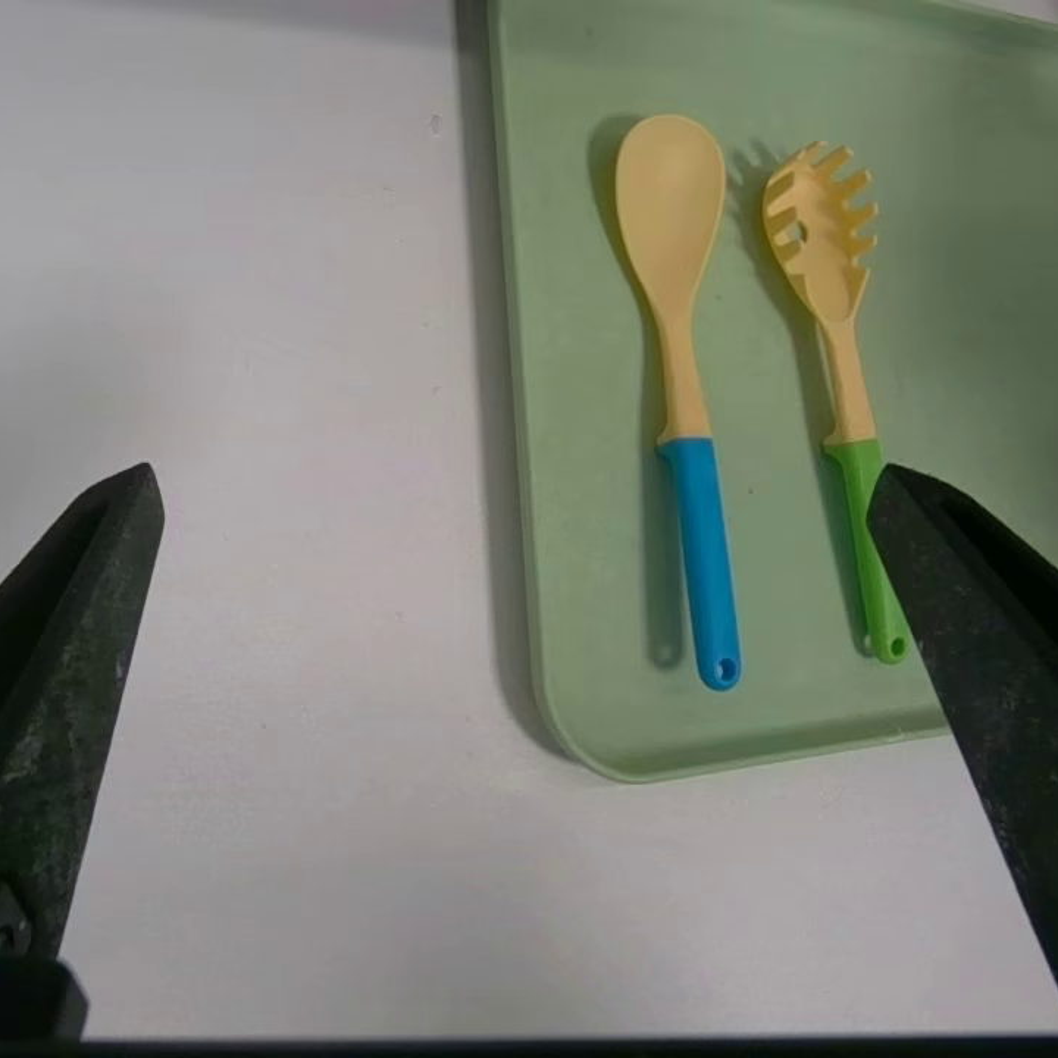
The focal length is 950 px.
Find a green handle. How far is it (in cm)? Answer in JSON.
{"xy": [883, 644], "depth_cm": 31.7}
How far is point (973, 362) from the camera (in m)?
0.35
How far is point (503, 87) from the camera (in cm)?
28.5
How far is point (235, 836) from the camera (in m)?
0.25
